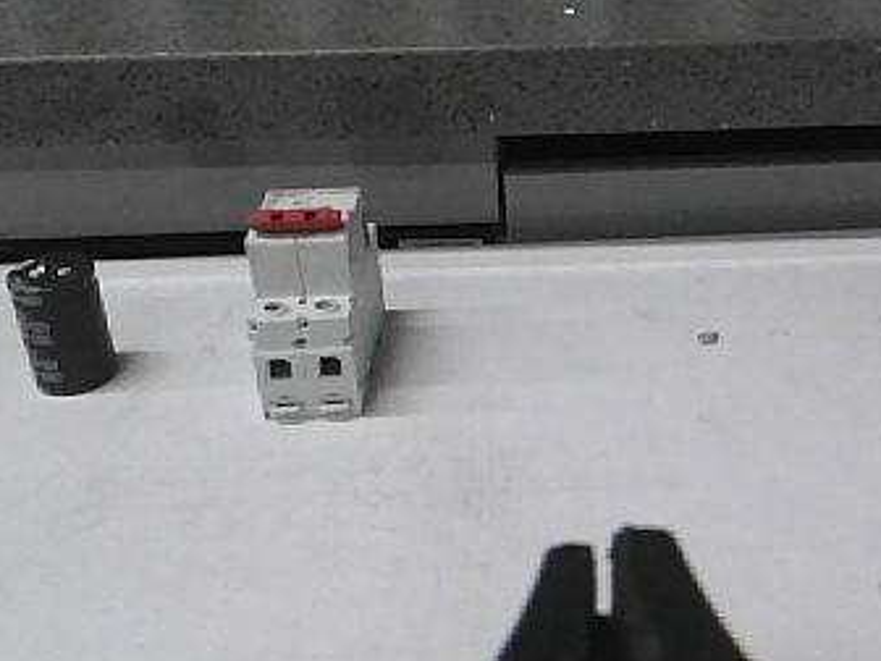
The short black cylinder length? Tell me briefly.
5.3 centimetres end to end.

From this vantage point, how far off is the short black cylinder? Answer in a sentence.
It's roughly 47.2 centimetres from the lens.

